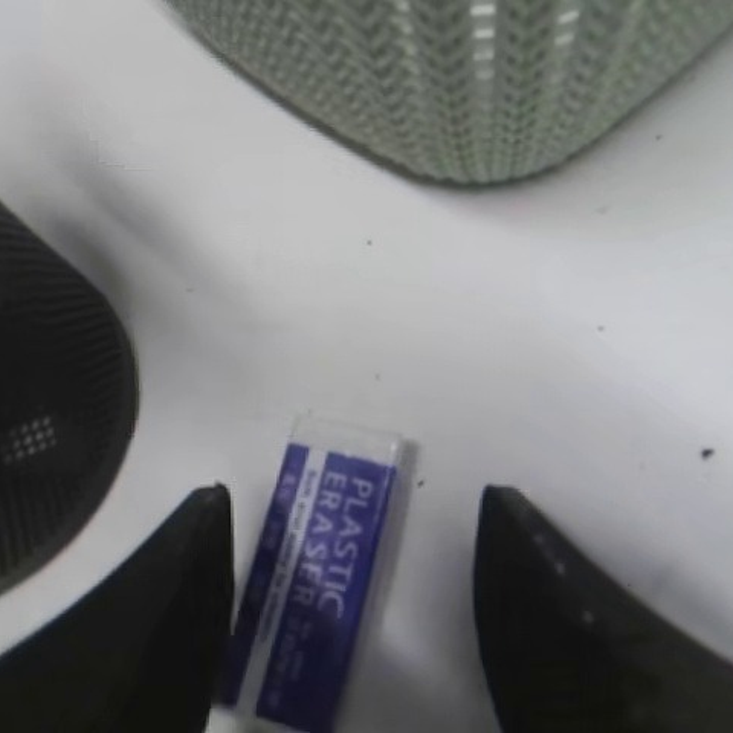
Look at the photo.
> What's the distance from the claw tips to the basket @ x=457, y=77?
74 mm
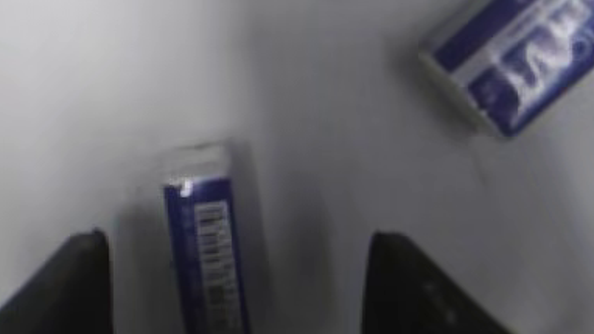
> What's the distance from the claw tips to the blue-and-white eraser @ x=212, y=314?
6 mm
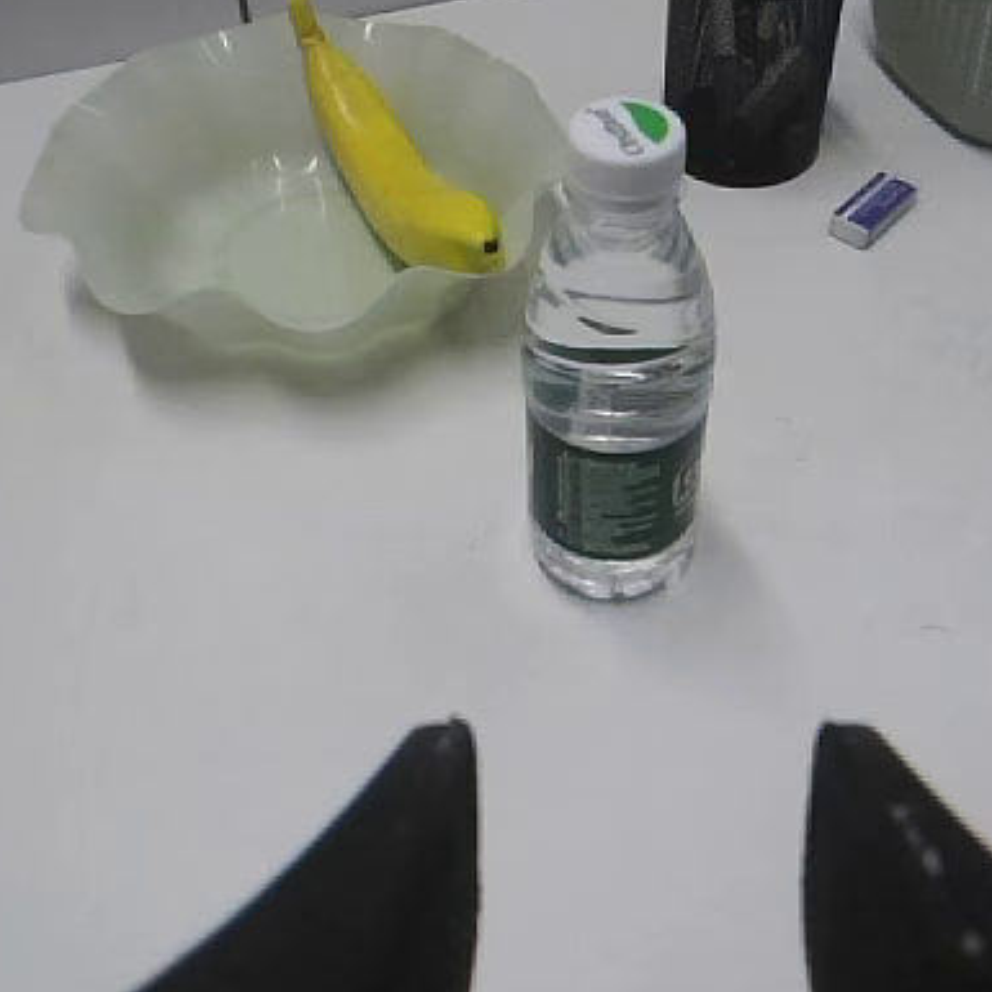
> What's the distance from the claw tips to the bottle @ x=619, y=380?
244 mm
